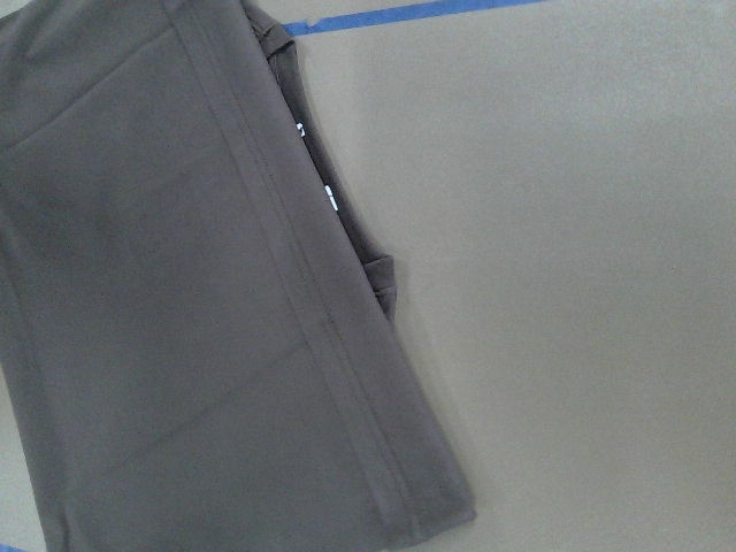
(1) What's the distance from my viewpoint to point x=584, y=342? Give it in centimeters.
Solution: Point x=584, y=342 sits about 29.2 centimeters away.
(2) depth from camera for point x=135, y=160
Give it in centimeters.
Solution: Maybe 39.9 centimeters.
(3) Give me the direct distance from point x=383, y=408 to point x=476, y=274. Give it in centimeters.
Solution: Around 9.8 centimeters.
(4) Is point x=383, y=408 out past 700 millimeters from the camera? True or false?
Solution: false
